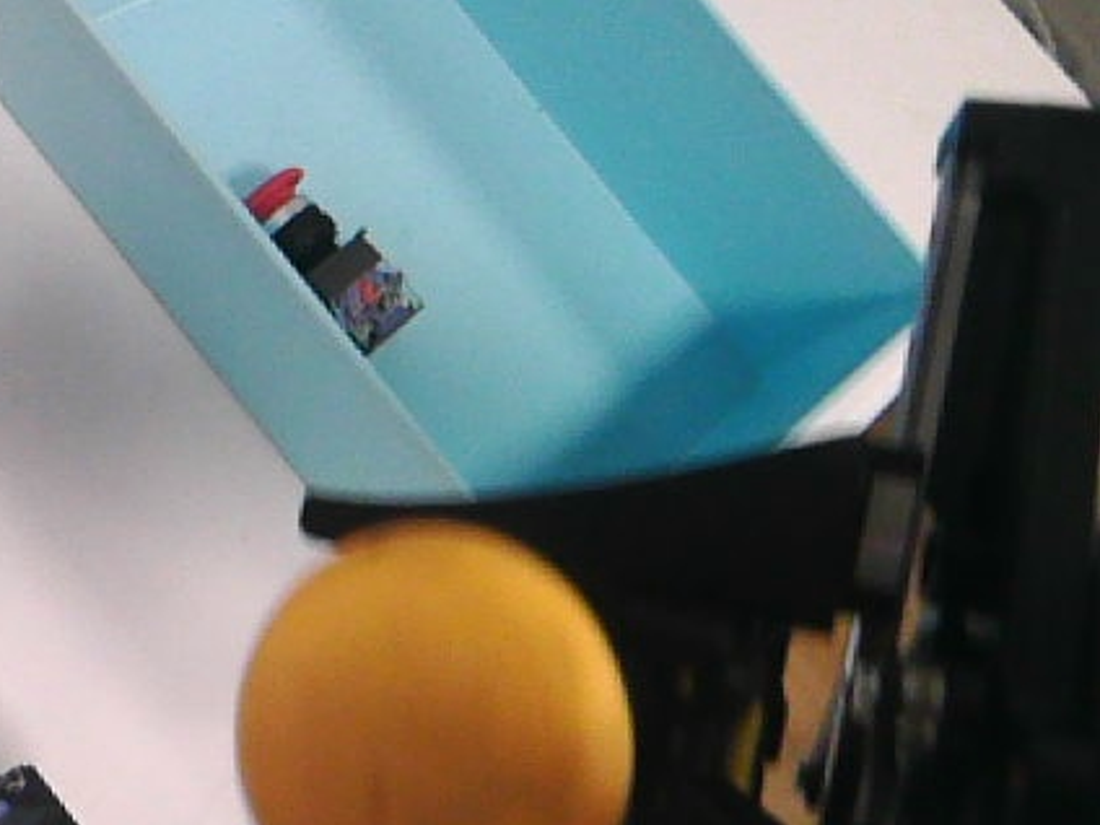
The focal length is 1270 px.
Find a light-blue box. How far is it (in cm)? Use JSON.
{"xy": [652, 271], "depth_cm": 58.1}
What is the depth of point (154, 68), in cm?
51.3
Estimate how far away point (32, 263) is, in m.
0.474
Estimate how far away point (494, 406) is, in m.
0.529
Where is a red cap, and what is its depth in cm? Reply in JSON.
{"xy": [278, 188], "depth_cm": 48.7}
